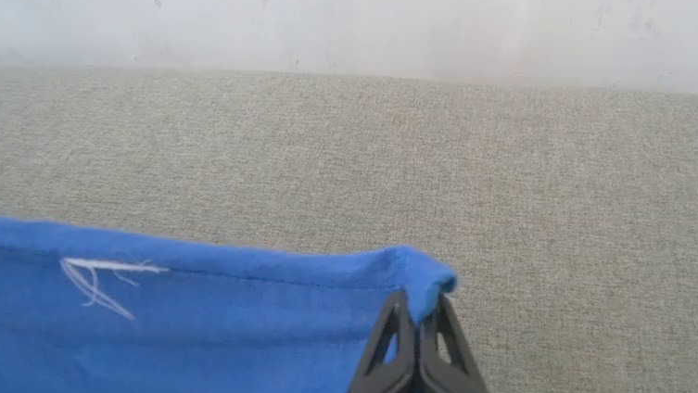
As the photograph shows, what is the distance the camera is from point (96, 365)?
191mm

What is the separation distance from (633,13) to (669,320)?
287mm

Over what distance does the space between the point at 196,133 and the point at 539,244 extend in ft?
0.74

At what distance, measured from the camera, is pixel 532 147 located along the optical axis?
0.28 m

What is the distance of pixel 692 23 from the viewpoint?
0.35 m

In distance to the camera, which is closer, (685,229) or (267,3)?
(685,229)

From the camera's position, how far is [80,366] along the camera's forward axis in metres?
0.19

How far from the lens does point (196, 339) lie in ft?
0.60

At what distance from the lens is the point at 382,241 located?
0.24 meters

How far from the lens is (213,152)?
301 mm

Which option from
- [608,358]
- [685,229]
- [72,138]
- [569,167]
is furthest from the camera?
[72,138]

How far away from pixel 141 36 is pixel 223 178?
0.30 m

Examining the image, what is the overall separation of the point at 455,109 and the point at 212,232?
0.17 meters

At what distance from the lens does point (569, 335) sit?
0.619ft

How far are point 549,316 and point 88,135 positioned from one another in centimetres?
30.7

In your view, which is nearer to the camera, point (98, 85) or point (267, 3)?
point (98, 85)

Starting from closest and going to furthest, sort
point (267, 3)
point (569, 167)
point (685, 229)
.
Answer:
point (685, 229) → point (569, 167) → point (267, 3)

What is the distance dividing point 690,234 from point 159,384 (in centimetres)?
26.3

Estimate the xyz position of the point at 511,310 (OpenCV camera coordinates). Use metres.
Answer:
(0.075, 0.053, 0.200)

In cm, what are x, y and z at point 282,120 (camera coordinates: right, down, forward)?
(-4.3, -4.9, 31.9)

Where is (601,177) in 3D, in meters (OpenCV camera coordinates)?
(0.148, -0.012, 0.253)

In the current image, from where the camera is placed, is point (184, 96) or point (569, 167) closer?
point (569, 167)

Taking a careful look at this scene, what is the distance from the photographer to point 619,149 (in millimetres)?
268
